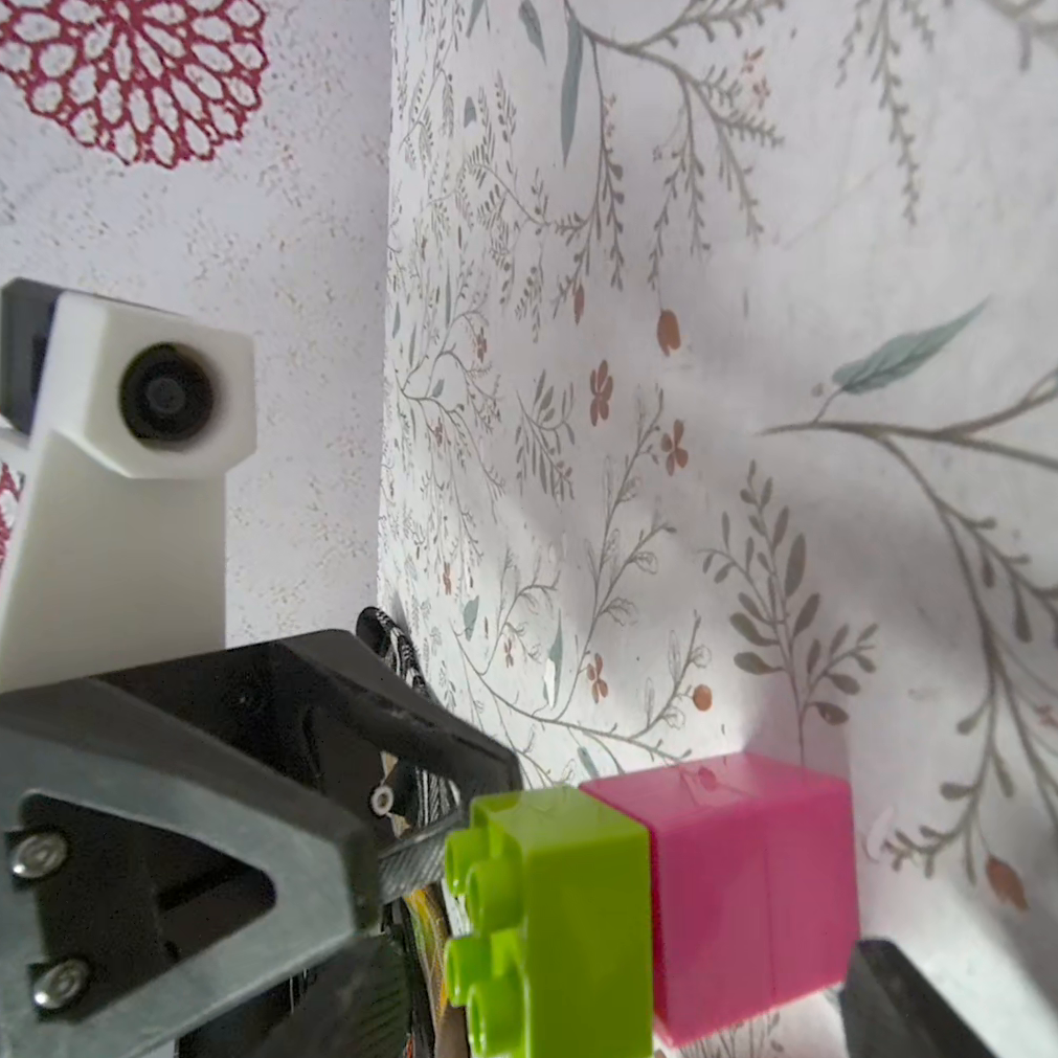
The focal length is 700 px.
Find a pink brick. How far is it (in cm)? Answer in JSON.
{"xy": [750, 820], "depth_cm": 11.3}
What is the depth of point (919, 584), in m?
0.109
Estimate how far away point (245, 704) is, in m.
0.161
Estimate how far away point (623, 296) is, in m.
0.192
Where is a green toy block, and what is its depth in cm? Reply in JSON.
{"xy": [548, 860], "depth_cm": 9.9}
